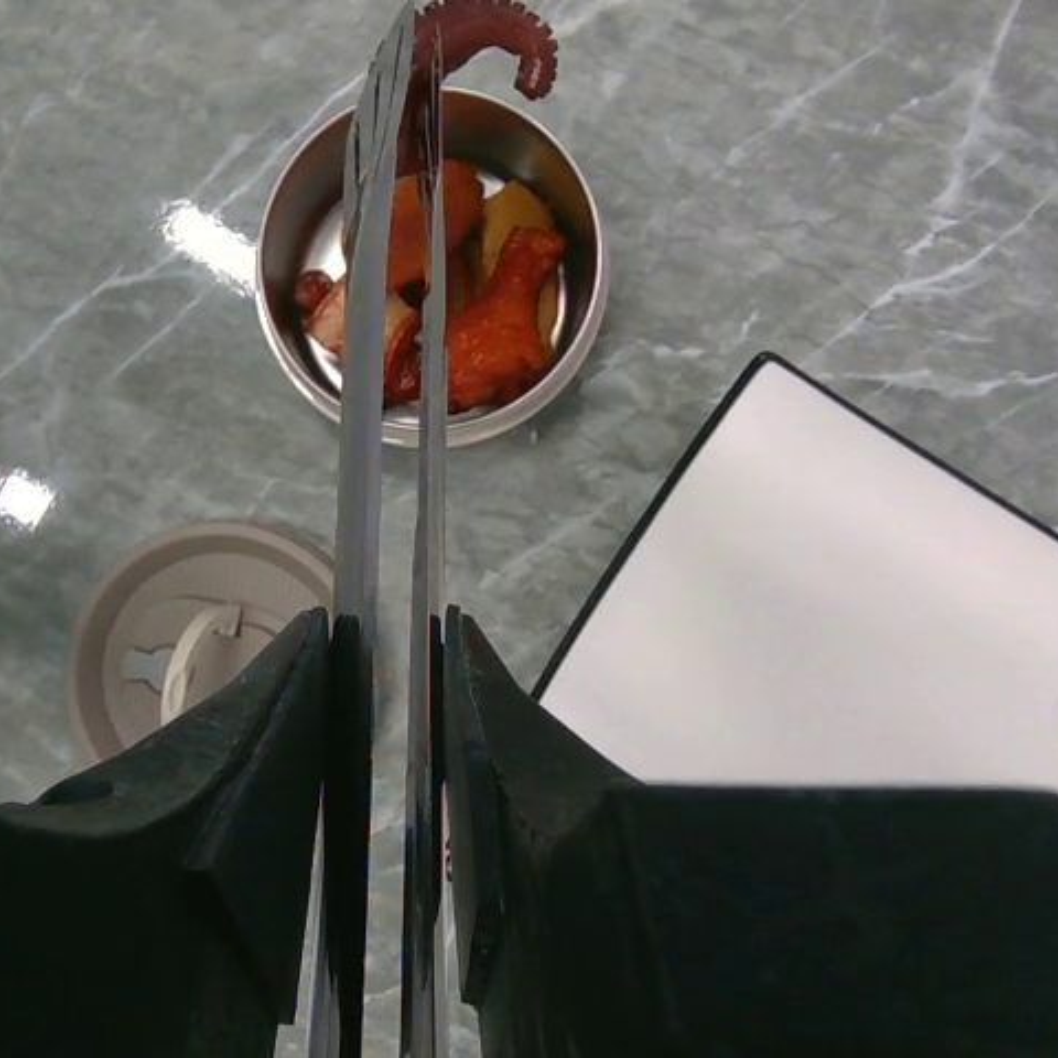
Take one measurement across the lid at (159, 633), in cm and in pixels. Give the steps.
Physical span ≈ 10.0 cm
Opposite edges: (70, 704), (283, 536)
Apparent span = √((283 − 70)² + (704 − 536)²) = 271 px
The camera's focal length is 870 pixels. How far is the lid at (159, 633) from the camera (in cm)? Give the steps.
Depth = focal length × physical span ÷ apparent span = 870 × 10.0 ÷ 271 = 32.1 cm
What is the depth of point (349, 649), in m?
0.138
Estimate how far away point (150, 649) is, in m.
0.318
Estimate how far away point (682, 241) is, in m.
0.321
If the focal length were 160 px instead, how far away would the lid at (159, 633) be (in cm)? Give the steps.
Depth = focal length × physical span ÷ apparent span = 160 × 10.0 ÷ 271 = 5.9 cm
